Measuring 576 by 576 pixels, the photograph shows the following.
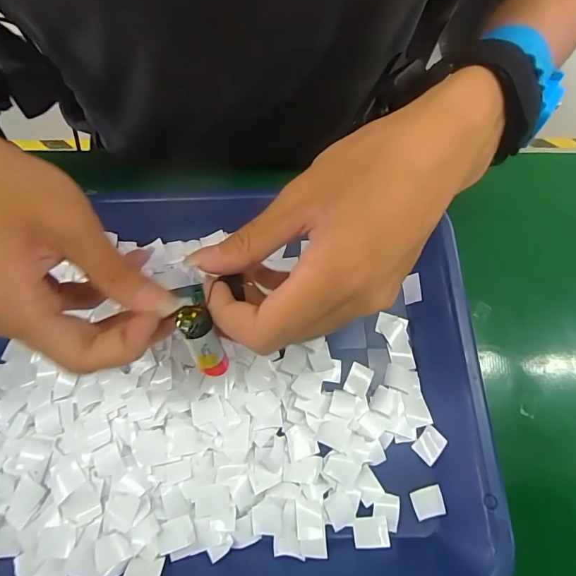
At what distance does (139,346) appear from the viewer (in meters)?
0.203

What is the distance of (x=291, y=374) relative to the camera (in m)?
0.287

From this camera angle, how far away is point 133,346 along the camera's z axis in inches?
7.94

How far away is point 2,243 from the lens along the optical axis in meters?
0.172

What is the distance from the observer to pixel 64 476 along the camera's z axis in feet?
0.839

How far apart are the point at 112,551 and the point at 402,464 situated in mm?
175

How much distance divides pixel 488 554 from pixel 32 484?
0.861 feet

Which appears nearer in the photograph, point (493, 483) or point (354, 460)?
point (493, 483)

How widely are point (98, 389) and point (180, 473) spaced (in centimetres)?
7.5

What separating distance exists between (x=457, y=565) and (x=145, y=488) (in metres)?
0.179

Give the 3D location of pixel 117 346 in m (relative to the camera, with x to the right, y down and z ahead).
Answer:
(-0.081, 0.026, 0.199)

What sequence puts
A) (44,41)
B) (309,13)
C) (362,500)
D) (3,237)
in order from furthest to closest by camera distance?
(362,500), (44,41), (309,13), (3,237)

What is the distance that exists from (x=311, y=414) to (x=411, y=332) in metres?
0.090

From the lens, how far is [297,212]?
0.609 ft

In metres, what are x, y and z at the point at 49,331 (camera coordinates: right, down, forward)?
(-0.103, 0.018, 0.180)

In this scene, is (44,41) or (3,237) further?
(44,41)

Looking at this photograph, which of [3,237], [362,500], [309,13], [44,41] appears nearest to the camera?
[3,237]

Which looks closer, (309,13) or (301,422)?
(309,13)

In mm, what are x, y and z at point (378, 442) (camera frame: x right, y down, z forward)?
(57, 96, 277)

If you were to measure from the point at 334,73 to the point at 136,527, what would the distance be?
289mm

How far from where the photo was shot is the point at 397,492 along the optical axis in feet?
0.892

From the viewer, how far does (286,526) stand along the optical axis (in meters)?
0.260

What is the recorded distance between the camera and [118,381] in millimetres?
275
